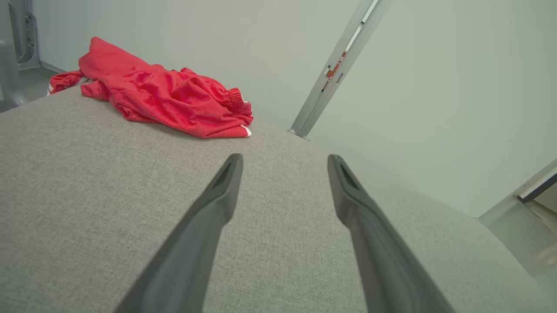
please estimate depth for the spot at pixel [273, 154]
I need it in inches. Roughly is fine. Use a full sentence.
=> Measured from the camera, the spot at pixel [273, 154] is 14 in away.
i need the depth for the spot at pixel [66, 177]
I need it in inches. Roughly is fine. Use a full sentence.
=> The picture puts the spot at pixel [66, 177] at a depth of 8 in.
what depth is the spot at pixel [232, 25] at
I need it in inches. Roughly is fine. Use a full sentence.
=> Seen from the camera, the spot at pixel [232, 25] lies at a depth of 25 in.
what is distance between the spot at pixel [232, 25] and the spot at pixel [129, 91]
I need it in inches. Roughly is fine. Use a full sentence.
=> Going straight from the spot at pixel [232, 25] to the spot at pixel [129, 91] covers 19 in.
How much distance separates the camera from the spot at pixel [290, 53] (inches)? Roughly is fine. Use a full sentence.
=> The camera's distance to the spot at pixel [290, 53] comes out to 27 in.
